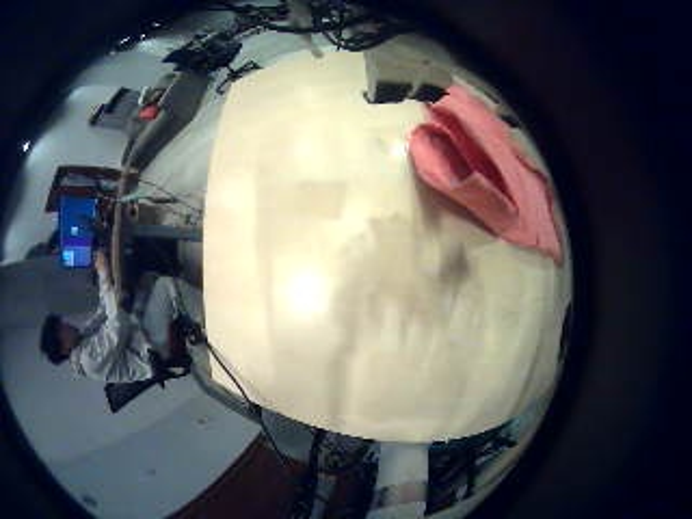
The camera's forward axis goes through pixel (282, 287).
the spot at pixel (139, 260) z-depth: 129.6 centimetres
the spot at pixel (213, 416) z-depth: 128.3 centimetres
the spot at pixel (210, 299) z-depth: 28.8 centimetres
